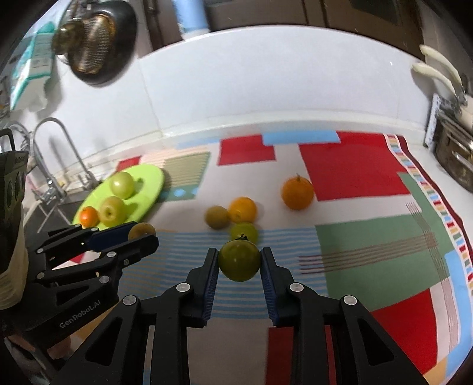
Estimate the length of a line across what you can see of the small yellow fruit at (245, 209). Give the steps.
Actual size: about 3.2 cm
Edges: (228, 210), (257, 209)
Size in the image = sqrt((257 - 228)^2 + (210 - 209)^2) = 29 px
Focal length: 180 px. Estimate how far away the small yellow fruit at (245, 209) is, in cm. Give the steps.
Distance from the camera = focal length * actual size / size in the image = 180 * 3.2 / 29 = 19.9 cm
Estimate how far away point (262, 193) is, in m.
0.250
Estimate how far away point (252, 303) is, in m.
0.147
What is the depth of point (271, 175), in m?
0.277
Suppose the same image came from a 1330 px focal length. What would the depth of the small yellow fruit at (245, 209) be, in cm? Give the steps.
Distance from the camera = focal length * actual size / size in the image = 1330 * 3.2 / 29 = 146.8 cm
